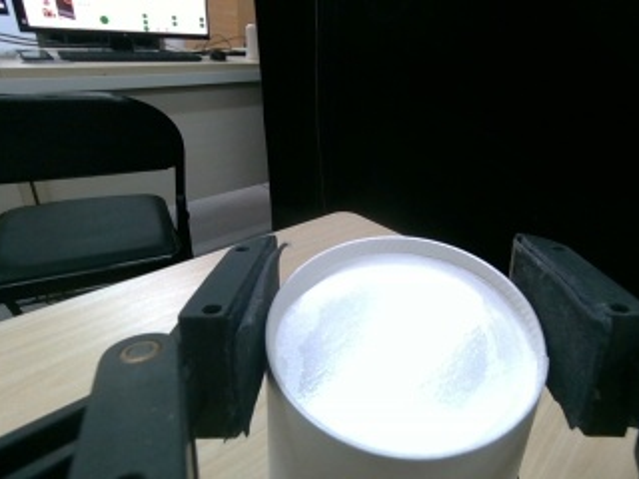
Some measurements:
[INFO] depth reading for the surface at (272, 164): 1.47 meters
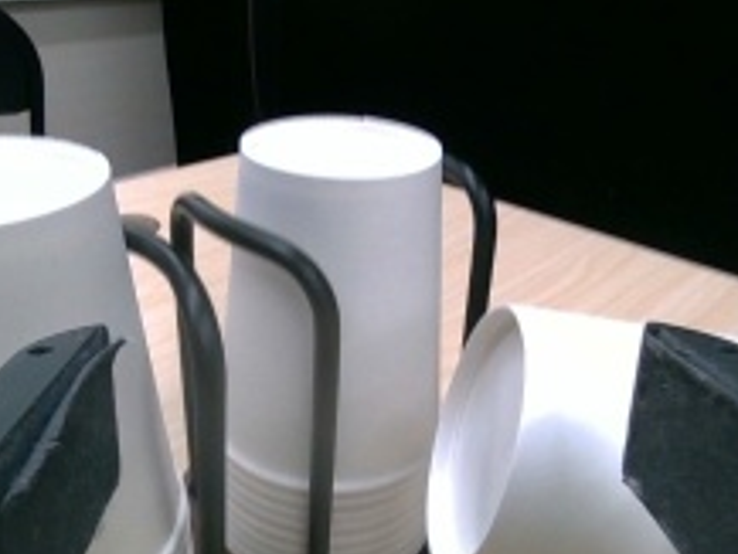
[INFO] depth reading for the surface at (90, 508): 0.08 meters
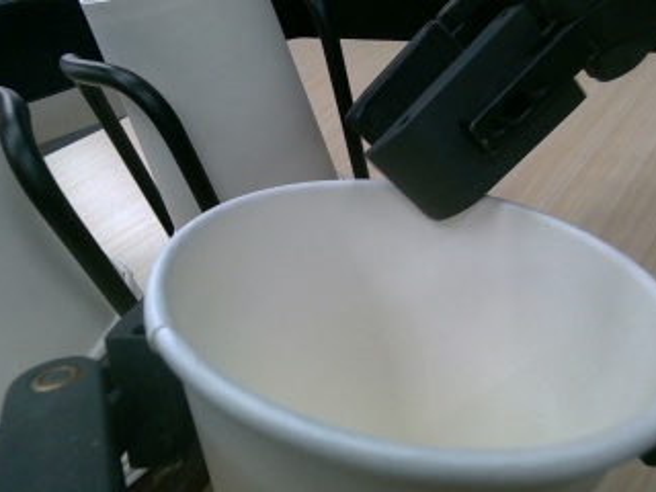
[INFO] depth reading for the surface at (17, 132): 0.11 meters
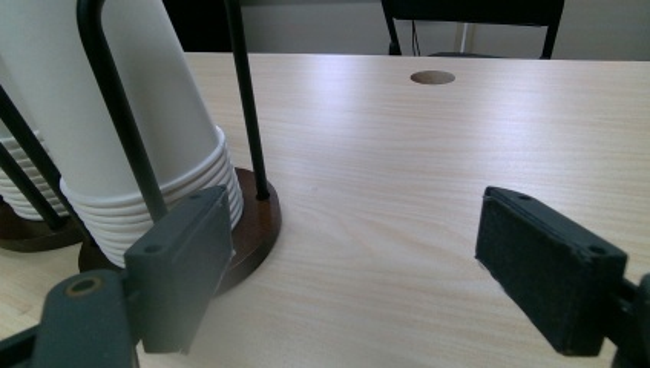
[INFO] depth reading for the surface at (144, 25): 0.12 meters
